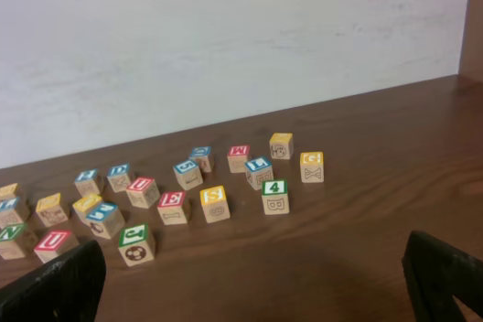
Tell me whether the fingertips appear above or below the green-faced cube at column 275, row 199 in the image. Below
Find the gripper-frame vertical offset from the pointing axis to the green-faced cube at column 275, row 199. Down by 12.1 cm
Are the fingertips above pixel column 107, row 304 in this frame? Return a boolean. True
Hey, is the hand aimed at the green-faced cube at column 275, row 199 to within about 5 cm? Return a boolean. False
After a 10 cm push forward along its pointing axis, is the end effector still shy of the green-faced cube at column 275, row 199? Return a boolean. True
